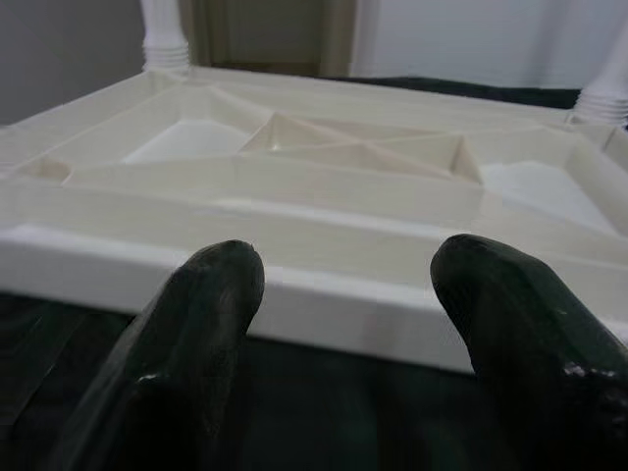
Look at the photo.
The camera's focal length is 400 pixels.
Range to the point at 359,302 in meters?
0.158
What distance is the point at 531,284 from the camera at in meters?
0.068
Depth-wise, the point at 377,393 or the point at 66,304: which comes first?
point at 377,393
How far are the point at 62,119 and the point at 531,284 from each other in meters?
0.270
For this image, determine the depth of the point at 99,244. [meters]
0.176
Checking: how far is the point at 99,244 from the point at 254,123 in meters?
0.184
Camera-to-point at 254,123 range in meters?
0.326
